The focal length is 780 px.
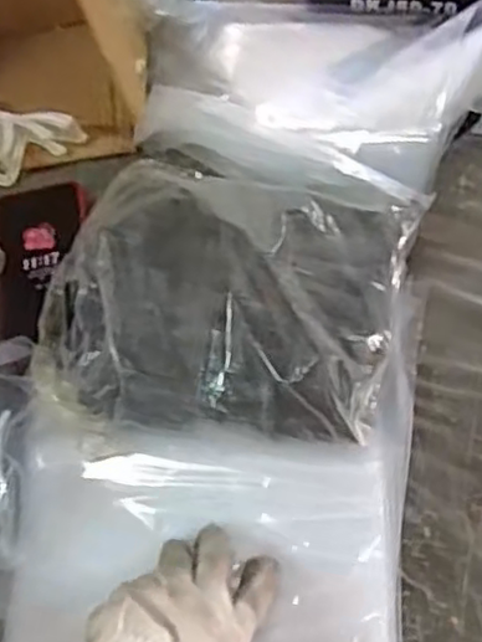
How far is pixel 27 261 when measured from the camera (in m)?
0.688

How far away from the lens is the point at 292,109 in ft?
2.227

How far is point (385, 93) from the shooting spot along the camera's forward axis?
66.0cm

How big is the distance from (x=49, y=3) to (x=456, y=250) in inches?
17.95

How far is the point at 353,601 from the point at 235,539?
0.093m

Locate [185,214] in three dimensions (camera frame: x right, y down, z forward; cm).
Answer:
(-3.8, -7.6, 60.6)

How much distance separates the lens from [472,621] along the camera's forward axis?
0.475 meters

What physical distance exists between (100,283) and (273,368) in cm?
14.8

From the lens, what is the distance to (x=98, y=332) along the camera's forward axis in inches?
23.52

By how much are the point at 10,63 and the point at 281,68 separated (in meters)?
0.273

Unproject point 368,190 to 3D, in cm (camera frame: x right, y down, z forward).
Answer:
(10.0, -9.9, 62.0)

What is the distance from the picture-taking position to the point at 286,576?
505 mm

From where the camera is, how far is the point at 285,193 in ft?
2.012

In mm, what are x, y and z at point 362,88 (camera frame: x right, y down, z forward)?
(103, -190, 675)

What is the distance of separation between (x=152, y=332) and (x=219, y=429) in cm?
8.4

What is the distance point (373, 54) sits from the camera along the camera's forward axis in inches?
27.72

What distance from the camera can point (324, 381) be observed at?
519mm
